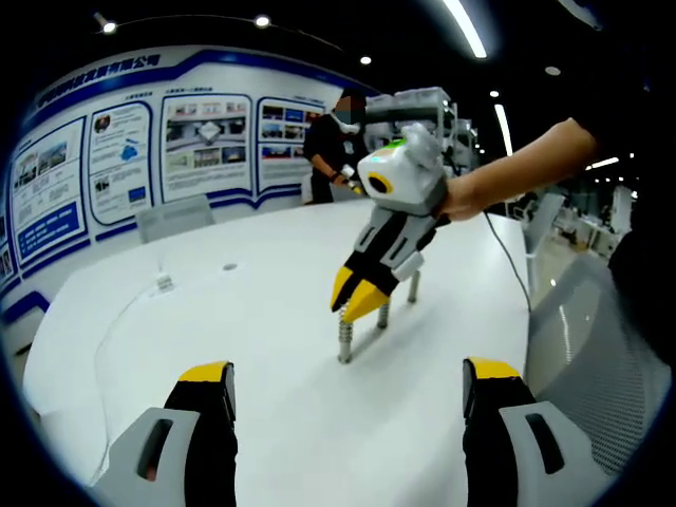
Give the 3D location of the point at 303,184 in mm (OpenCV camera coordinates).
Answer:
(-484, -875, 2507)

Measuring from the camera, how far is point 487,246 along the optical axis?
667mm

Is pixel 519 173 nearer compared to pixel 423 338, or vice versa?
pixel 519 173

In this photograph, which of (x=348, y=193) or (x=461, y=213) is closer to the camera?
(x=461, y=213)

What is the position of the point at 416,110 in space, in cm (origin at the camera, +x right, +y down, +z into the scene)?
(81.9, -169.2, 205.6)

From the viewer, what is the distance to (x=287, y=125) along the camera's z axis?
2.142 metres

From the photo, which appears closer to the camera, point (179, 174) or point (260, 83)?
point (179, 174)

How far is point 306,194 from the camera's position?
2509 millimetres

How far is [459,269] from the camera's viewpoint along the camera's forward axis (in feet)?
1.628

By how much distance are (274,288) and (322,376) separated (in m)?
0.227

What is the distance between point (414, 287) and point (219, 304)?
13.49 inches

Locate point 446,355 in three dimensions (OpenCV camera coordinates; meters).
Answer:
(0.132, 0.126, 0.252)

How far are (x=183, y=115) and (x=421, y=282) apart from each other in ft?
7.437

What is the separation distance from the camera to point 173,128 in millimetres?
1292

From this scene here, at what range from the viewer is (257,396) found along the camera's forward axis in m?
0.194

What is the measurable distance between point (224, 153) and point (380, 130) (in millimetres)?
2378

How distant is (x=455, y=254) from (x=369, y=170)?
502 mm

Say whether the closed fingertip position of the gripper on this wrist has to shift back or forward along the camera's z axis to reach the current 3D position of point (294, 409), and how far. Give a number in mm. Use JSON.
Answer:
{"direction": "forward", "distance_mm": 70}

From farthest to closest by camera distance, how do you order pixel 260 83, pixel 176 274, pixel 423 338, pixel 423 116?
pixel 423 116, pixel 260 83, pixel 176 274, pixel 423 338

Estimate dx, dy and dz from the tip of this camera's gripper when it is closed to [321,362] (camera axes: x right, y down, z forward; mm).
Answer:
(-31, 67, 134)

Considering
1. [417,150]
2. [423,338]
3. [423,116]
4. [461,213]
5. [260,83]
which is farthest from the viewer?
[423,116]

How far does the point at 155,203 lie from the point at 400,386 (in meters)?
2.196

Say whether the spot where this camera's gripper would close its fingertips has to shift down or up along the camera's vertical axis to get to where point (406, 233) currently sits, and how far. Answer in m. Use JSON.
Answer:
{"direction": "up", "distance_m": 0.083}

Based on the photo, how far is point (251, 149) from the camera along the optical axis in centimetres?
196.0

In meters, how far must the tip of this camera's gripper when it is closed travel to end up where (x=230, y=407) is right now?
0.069

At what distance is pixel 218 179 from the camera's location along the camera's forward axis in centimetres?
181.3

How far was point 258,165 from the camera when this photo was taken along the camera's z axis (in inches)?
81.65
